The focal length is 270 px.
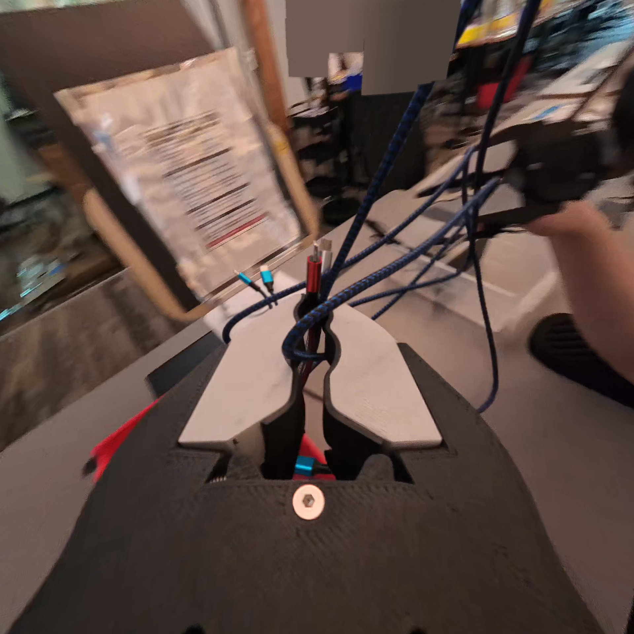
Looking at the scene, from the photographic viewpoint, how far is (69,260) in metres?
2.431

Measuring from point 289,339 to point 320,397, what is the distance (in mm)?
387

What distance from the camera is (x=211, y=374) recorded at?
83 millimetres

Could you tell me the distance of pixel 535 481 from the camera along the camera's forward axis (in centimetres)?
33.0

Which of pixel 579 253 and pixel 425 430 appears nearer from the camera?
pixel 425 430

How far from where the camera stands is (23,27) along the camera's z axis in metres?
0.339

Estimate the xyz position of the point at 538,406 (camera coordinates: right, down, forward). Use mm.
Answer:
(323, 130, 388)

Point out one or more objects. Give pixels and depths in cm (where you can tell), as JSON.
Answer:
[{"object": "silver plug", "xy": [326, 252], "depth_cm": 13.3}, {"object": "red-plug cable", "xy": [313, 274]}]

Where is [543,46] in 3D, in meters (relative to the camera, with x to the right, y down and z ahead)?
(3.417, -4.084, 4.015)

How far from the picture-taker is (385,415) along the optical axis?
0.070 metres

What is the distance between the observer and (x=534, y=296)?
46.2 cm

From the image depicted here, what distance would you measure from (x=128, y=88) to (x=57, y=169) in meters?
2.336

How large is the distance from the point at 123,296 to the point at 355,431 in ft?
8.593

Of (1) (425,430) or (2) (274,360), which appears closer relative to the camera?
(1) (425,430)

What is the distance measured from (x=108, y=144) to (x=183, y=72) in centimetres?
15.1

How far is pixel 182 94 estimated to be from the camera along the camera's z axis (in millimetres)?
386

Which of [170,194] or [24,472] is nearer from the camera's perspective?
[170,194]

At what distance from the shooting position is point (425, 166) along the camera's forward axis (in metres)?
1.260
